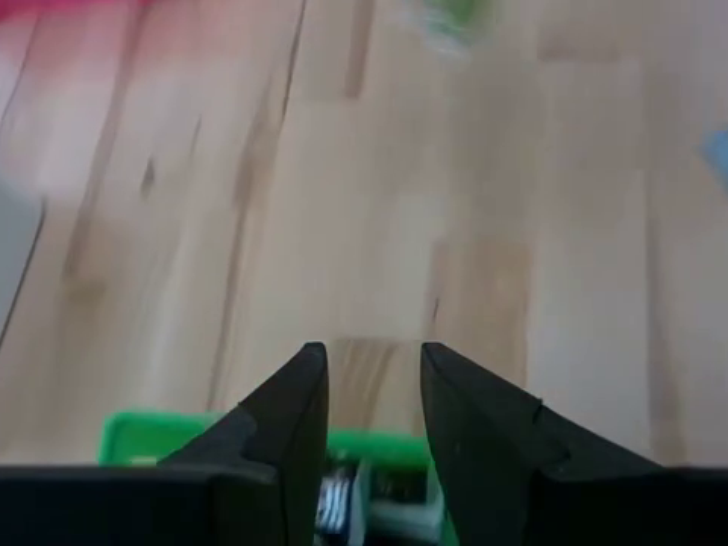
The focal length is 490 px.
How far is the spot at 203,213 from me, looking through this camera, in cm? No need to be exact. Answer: 27 centimetres
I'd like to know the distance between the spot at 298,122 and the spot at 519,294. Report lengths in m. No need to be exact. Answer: 0.15 metres
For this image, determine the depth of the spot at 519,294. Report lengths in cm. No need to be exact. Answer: 21 centimetres
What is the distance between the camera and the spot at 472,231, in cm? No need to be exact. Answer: 23 centimetres
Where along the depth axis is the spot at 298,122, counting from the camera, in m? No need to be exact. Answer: 0.27 metres
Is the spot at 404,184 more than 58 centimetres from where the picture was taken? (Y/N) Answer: N
